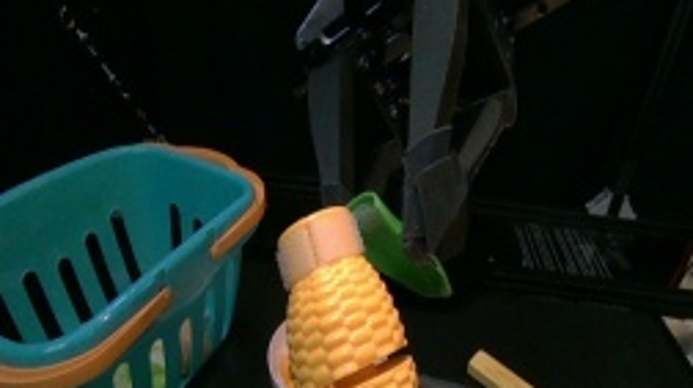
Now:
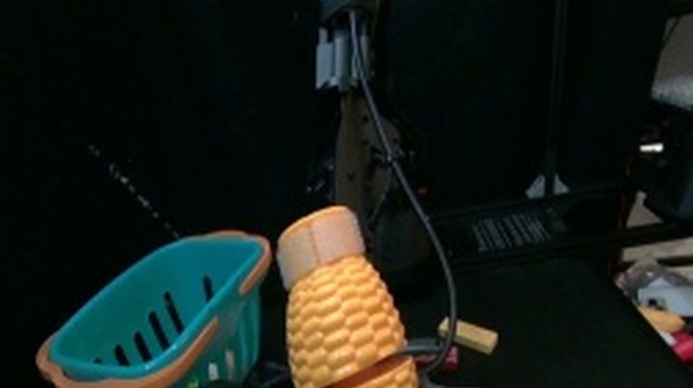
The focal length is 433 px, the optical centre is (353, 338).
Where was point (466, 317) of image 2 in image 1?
[503, 356]
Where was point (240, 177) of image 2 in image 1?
[241, 79]
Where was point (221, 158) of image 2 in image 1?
[219, 46]
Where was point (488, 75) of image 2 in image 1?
[573, 43]
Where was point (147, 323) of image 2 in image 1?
[82, 248]
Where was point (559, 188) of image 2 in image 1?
[626, 212]
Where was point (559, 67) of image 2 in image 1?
[667, 60]
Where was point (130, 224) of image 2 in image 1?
[86, 99]
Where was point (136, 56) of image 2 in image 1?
out of view
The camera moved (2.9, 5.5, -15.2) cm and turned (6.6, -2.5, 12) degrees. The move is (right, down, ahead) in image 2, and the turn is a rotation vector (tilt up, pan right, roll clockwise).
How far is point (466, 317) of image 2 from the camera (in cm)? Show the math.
In image 1: (503, 356)
Lens distortion: small
With the camera's turn undone = (503, 356) rotated by (-6.6, 2.5, -12) degrees = (531, 372)
Shift in x = 531 - 466 = 65 px
Pixels from centre = 531 - 353 = 178 px
Depth = (focal length × move right - pixels from centre × move ahead) / shift = (433 × 2.9 - 178 × (-15.2)) / 65 = (1255.7 - (-2705.6)) / 65 = 3961.3 / 65 = 60.9 cm
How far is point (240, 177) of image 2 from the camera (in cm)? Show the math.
In image 1: (241, 79)
Lens distortion: small, but non-square pixels can throw off triangulation
Depth by eye ≈ 84.3 cm
